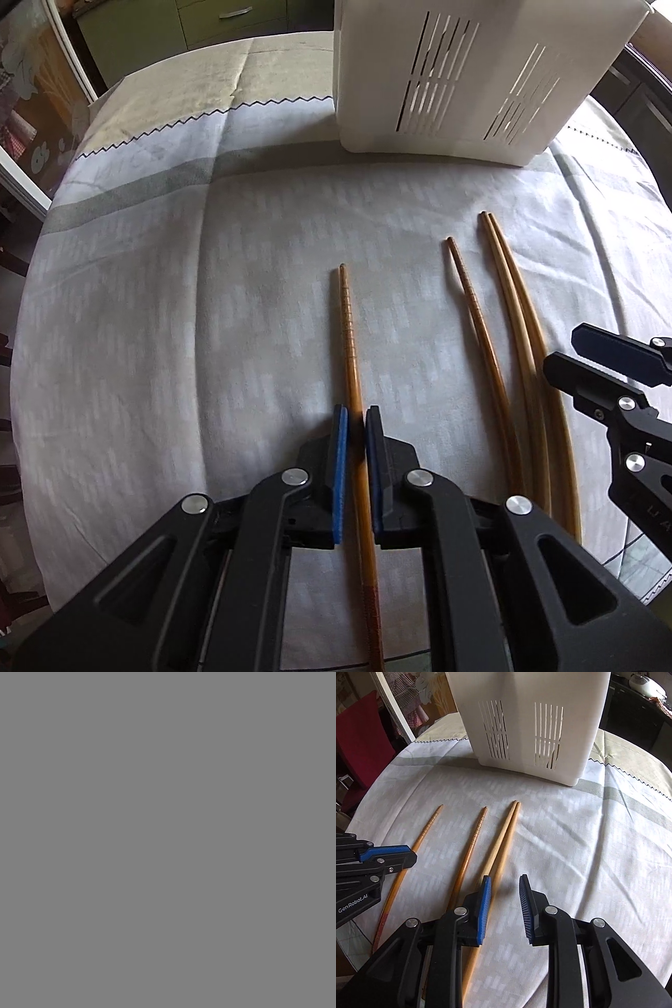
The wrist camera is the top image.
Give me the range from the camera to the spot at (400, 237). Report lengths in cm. 15.0 cm.
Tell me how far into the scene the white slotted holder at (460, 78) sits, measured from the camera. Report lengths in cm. 10.4 cm.
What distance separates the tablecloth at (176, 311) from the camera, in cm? 13.8 cm.
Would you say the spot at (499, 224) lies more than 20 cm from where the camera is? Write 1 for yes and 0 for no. 0
